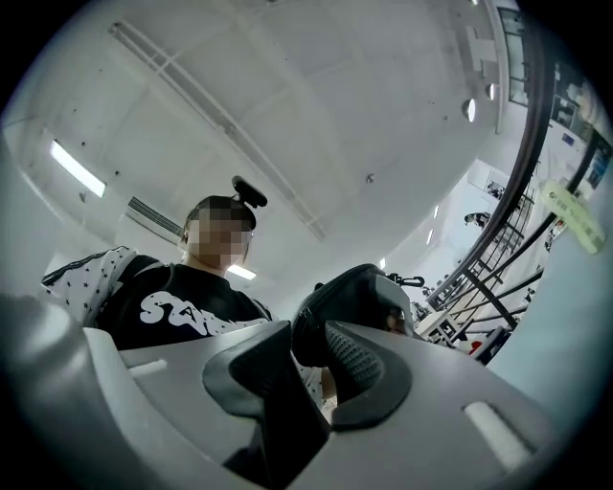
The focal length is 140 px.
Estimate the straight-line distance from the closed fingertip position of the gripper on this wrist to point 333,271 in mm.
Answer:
3237

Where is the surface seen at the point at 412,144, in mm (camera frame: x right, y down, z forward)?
(2818, -2818, 2827)

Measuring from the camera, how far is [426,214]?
8.401ft

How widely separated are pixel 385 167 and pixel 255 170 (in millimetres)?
3130

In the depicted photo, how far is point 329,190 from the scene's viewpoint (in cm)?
299.5

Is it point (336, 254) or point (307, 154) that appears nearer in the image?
point (307, 154)

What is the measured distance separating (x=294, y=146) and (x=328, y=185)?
3.444ft

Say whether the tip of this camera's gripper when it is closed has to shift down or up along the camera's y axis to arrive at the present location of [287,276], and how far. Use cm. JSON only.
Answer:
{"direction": "down", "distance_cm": 64.6}

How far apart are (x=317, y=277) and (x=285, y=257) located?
916 millimetres

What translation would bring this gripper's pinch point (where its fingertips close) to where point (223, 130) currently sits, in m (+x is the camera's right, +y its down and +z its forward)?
(-1.108, -1.671, 1.369)

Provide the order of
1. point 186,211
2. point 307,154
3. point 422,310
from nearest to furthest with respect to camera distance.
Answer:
point 186,211 → point 307,154 → point 422,310

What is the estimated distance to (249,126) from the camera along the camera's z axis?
5.627 ft

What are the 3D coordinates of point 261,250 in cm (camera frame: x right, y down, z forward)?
(-100.1, 0.7, 313.5)

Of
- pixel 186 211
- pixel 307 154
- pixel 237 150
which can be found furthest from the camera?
pixel 307 154

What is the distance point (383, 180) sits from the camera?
3287 mm

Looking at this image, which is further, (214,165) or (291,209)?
(291,209)

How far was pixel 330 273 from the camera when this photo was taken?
327.0 cm

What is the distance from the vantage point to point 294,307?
3437 mm

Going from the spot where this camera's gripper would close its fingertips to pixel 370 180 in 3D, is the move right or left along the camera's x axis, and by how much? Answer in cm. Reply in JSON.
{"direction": "right", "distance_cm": 118.5}

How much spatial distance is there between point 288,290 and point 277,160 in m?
2.958

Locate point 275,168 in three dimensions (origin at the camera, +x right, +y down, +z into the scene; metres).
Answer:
(-0.487, -1.288, 2.099)

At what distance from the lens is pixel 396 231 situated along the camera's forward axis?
284.1 centimetres

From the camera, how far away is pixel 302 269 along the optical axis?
12.008ft

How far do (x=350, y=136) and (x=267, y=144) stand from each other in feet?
5.304

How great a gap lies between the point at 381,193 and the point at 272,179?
2.620m

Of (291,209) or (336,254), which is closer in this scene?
(291,209)

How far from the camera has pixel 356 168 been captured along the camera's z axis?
2.871m
